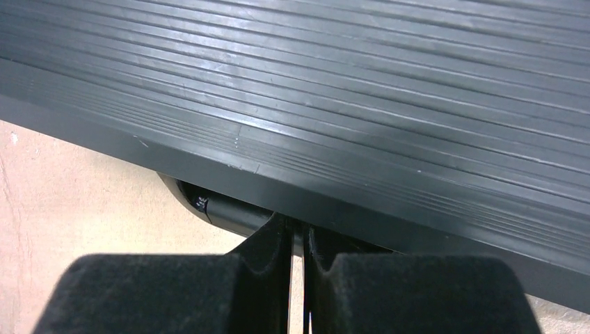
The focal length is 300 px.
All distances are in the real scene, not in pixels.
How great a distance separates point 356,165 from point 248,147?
25 mm

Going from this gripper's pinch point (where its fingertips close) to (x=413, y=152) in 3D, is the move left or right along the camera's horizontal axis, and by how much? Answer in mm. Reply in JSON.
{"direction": "right", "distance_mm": 24}

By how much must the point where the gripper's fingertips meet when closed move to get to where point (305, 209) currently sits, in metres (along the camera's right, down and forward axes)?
(0.003, -0.006, -0.076)

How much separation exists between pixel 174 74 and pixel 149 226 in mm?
166

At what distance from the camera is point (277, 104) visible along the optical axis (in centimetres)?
6.6

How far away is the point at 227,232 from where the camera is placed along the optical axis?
192mm

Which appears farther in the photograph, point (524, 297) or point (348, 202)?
point (348, 202)

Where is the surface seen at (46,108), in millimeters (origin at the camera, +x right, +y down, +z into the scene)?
(-71, -18, 83)

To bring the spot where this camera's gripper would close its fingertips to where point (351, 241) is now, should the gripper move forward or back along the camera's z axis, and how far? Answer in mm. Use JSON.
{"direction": "back", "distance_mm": 62}

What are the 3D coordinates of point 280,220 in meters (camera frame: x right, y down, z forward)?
(-0.007, 0.017, 0.108)

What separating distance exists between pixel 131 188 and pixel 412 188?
0.656 ft

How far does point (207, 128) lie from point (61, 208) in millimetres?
227

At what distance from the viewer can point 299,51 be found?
0.06m

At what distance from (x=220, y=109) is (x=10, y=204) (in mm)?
280

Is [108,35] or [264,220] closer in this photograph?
[108,35]

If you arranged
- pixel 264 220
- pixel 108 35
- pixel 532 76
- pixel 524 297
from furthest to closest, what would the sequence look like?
pixel 264 220 > pixel 108 35 > pixel 532 76 > pixel 524 297

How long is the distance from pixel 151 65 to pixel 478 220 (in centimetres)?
8.2

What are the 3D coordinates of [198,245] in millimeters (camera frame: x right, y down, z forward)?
(-68, 48, 200)

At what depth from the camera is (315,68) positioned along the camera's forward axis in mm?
63

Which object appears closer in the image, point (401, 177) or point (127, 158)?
point (401, 177)

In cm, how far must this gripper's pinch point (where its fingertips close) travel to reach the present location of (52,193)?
20.3

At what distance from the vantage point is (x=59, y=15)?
0.08 metres

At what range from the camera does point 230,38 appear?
6.7 cm

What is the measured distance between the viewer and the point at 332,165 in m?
0.07

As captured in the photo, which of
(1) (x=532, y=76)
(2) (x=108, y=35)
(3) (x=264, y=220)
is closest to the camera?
(1) (x=532, y=76)

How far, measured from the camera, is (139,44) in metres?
0.07

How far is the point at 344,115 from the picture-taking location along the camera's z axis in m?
0.06
